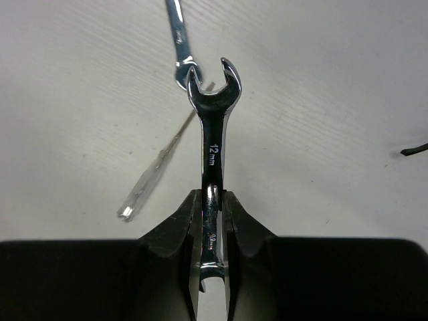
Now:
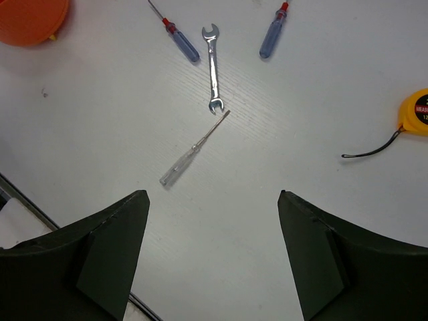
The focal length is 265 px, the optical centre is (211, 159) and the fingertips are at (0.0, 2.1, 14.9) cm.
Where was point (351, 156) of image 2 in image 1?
[413, 152]
